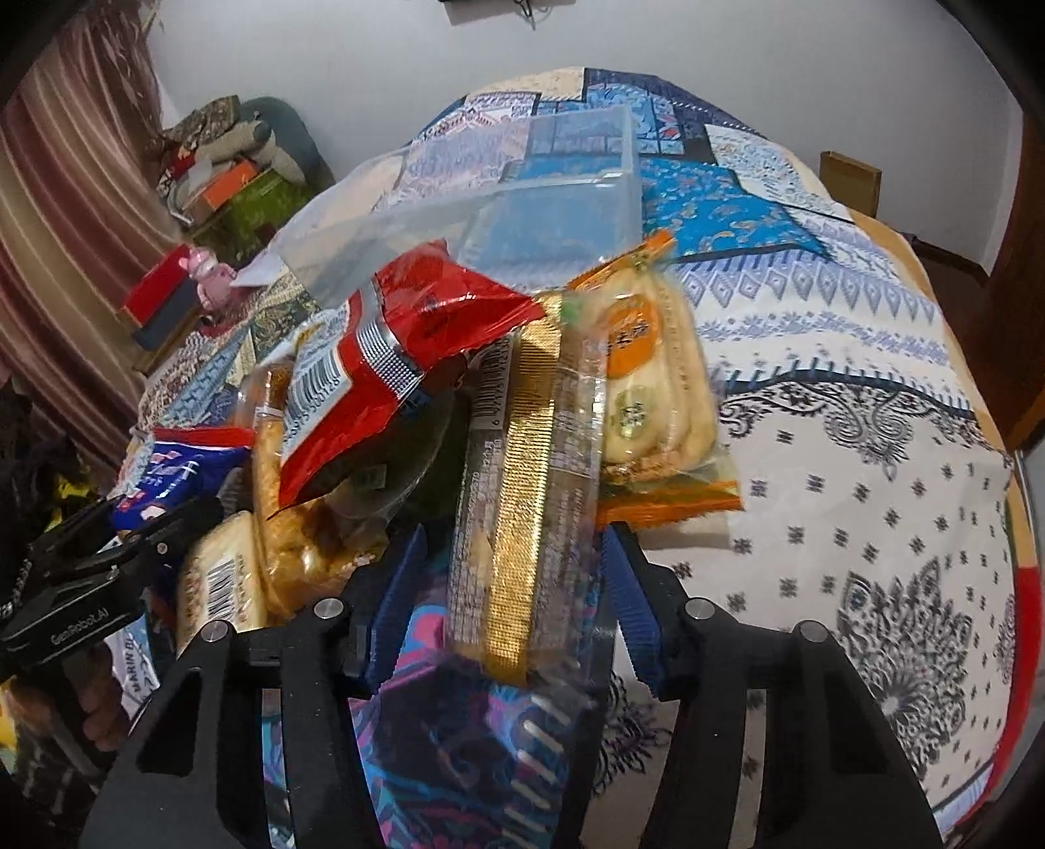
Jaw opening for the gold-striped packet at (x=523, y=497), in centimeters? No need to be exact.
It's about 4 cm across.

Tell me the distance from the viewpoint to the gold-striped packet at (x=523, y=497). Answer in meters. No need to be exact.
Estimated at 0.10 m.

